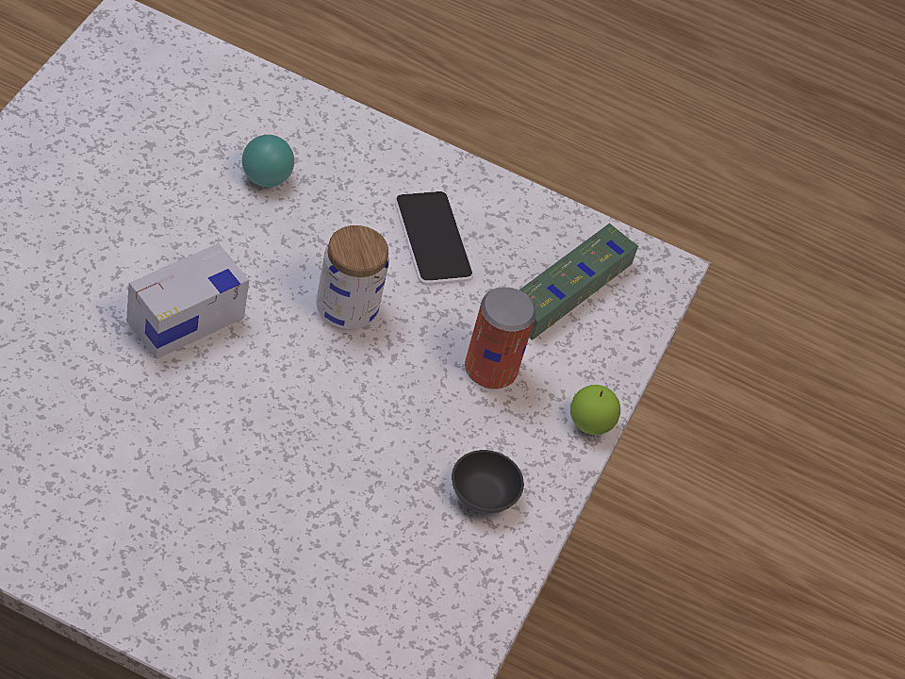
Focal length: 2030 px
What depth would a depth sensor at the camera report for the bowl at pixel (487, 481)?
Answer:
Roughly 2.36m
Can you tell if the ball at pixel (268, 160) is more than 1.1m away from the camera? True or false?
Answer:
True
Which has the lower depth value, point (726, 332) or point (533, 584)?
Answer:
Point (533, 584)
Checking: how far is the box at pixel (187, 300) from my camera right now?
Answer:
Roughly 2.37m
